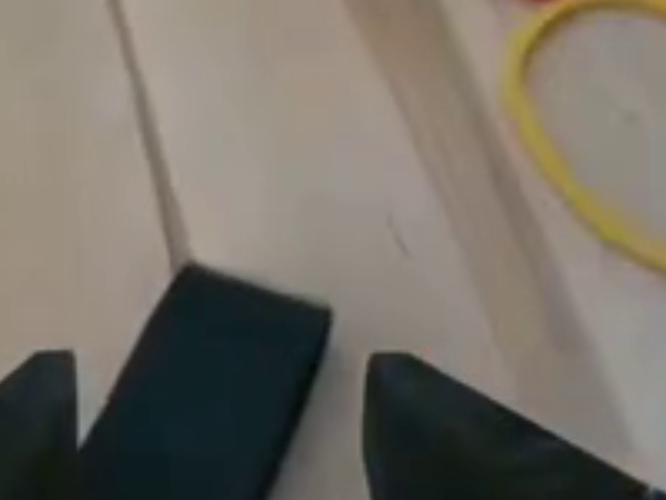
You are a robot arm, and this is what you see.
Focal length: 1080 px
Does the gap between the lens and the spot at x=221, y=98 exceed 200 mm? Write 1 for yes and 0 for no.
0

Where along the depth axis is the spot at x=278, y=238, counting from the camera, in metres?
0.146 m

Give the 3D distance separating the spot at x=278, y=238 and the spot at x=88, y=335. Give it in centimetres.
2.9 cm

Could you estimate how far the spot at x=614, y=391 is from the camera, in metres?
0.135 m

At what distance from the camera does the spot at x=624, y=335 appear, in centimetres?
13.7 cm

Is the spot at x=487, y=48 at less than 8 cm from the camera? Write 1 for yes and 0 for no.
0

